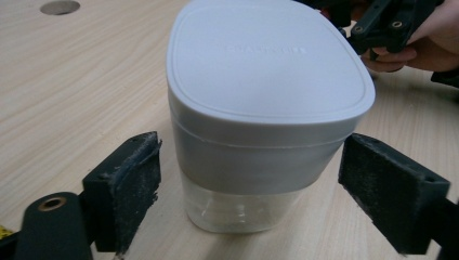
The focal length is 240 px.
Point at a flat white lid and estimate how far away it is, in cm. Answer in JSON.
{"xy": [265, 60], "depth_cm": 9.5}
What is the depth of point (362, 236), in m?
0.162
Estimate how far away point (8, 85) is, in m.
0.225
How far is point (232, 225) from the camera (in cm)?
15.5
